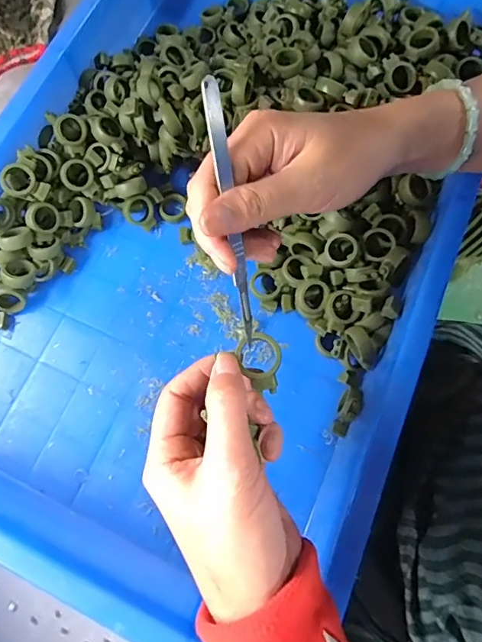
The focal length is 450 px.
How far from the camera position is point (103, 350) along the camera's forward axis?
0.385 meters

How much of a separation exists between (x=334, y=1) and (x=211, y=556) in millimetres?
461

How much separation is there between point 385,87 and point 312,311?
206 mm

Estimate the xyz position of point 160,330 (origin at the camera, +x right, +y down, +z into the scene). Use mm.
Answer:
(-70, 5, 387)

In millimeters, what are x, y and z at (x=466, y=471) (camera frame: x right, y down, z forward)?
(162, 106, 350)

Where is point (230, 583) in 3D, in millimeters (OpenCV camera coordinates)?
(-6, 115, 216)

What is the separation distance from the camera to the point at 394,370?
13.10 inches

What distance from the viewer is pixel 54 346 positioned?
0.385 meters

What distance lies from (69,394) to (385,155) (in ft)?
0.982

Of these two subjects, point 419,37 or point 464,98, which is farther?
point 419,37

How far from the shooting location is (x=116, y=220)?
40.8cm

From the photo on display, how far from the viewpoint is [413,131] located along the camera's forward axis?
25.0 cm

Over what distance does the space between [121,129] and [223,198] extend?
0.717 feet

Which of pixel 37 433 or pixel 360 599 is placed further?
pixel 360 599

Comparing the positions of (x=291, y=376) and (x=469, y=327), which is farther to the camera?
(x=469, y=327)

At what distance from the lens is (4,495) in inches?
13.06

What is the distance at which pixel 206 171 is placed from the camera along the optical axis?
0.218 metres

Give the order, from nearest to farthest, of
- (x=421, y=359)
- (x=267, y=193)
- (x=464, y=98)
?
(x=267, y=193)
(x=464, y=98)
(x=421, y=359)

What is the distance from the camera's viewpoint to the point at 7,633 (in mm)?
343

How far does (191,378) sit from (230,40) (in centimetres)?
35.0

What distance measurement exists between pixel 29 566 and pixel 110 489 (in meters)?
0.084

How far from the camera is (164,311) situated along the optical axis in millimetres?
390

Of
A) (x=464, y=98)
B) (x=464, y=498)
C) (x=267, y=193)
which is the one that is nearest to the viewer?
(x=267, y=193)
